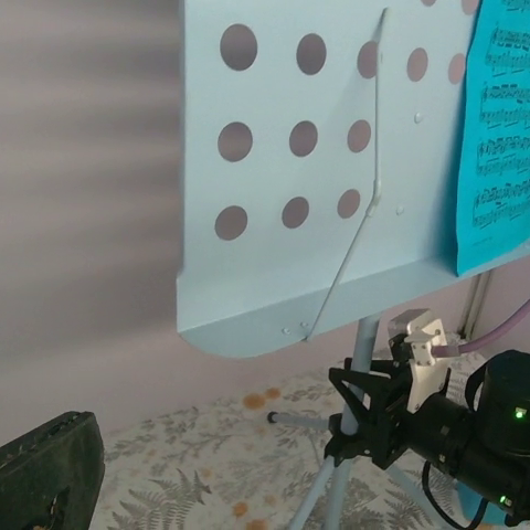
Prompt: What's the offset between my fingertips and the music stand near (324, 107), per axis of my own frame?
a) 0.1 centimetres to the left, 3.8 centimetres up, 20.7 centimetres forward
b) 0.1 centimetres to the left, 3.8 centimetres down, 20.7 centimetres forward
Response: a

